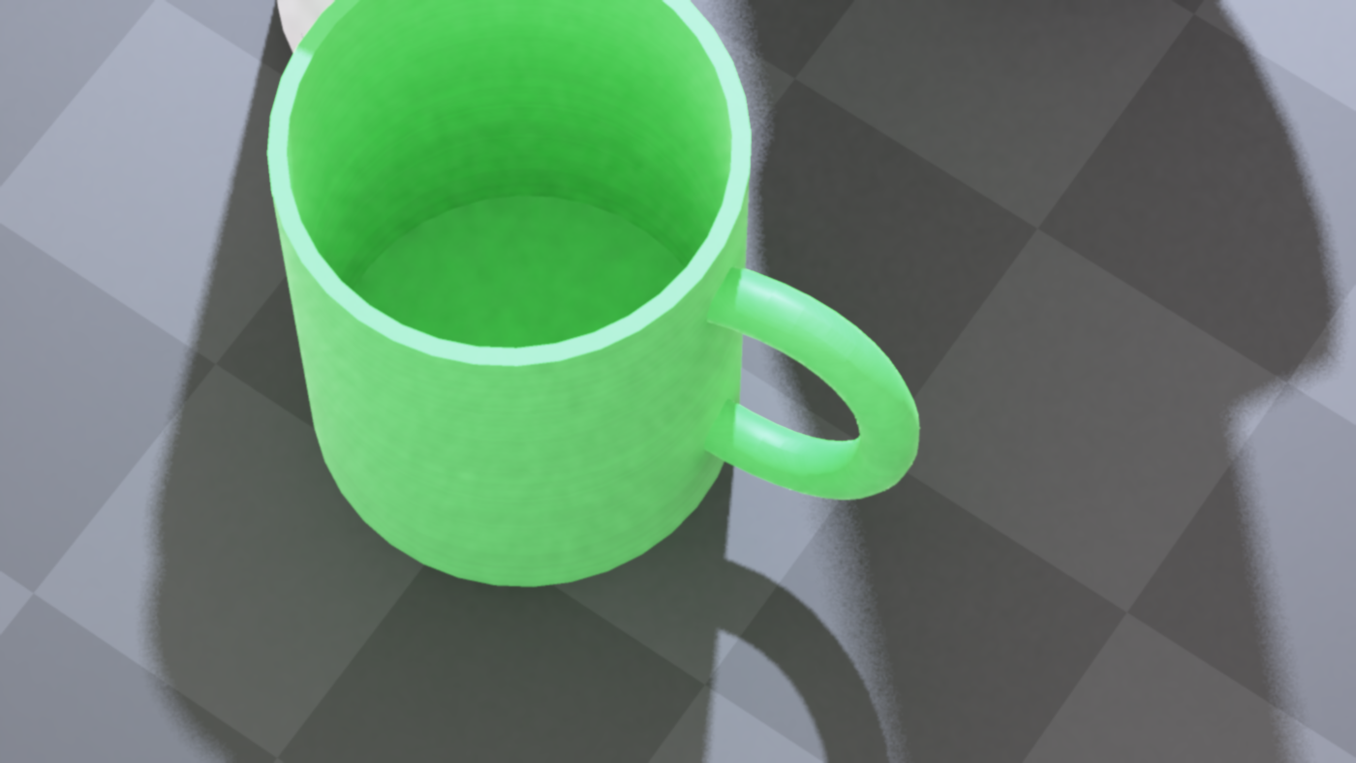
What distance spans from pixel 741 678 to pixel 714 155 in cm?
9.8

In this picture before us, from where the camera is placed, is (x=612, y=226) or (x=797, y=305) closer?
(x=797, y=305)

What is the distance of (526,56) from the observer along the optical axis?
31.54 inches

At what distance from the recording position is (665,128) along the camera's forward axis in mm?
803

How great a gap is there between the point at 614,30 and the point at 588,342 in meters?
0.07

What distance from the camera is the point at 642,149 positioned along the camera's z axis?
0.82 m

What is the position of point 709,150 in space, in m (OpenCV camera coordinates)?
(0.005, -0.039, 0.787)

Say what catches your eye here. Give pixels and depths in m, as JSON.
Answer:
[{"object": "mug", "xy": [541, 239], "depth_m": 0.850}]

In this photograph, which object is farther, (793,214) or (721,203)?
(793,214)

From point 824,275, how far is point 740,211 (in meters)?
0.11

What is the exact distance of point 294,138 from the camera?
76.1 cm

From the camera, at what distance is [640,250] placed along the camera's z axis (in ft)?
2.79

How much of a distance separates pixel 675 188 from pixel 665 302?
0.277 ft

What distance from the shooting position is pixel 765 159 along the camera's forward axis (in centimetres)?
86.1

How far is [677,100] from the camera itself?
2.587 ft

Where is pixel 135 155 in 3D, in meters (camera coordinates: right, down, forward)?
(-0.100, -0.042, 0.861)

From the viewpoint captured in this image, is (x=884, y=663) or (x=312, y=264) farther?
(x=884, y=663)

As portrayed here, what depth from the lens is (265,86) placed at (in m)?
0.87
